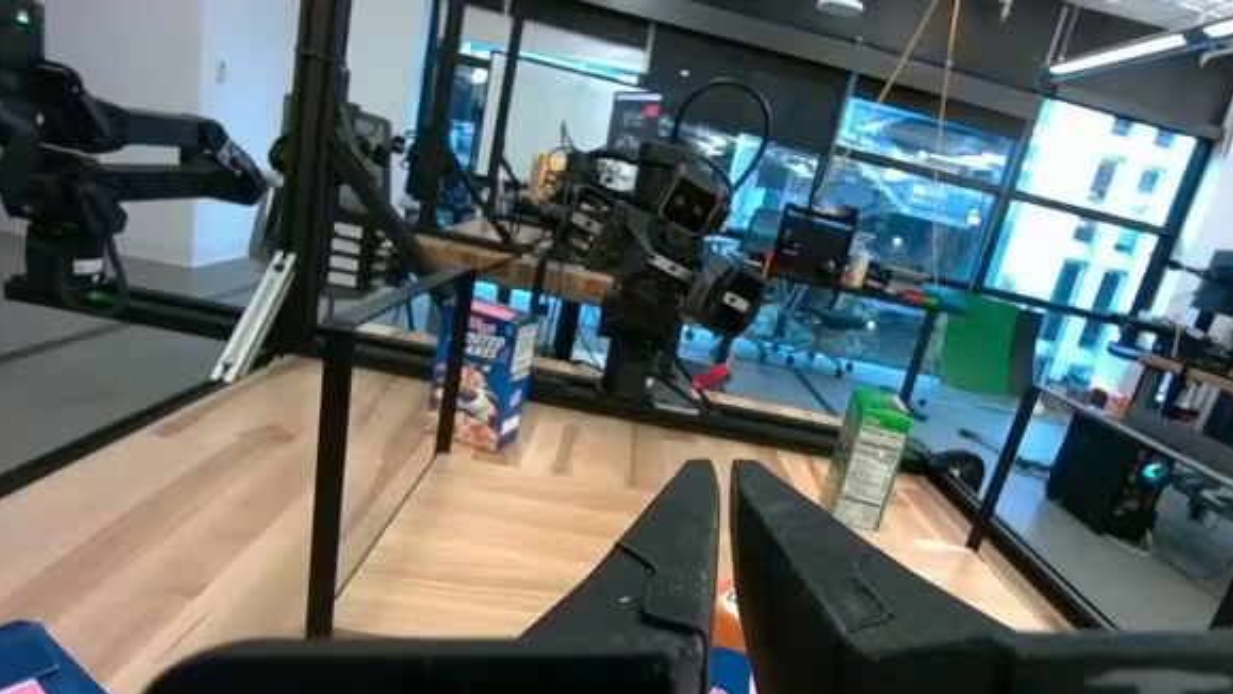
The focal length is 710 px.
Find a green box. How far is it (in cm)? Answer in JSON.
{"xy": [876, 426], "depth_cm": 56.6}
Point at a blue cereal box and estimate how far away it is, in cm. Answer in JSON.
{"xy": [501, 331], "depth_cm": 56.7}
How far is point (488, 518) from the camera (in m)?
0.383
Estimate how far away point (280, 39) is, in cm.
372.0
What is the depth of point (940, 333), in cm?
469.9
